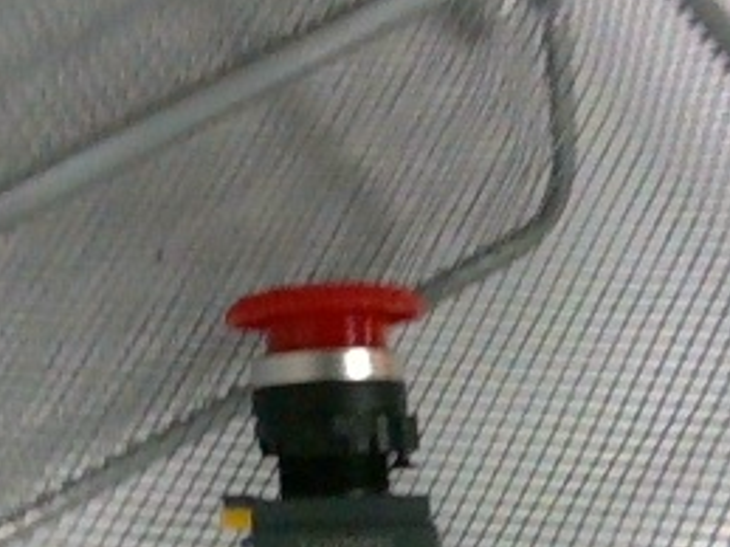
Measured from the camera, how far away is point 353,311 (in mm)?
211

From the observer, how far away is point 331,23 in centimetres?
21.8

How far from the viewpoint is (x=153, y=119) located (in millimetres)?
200

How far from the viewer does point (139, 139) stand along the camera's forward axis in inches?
7.78
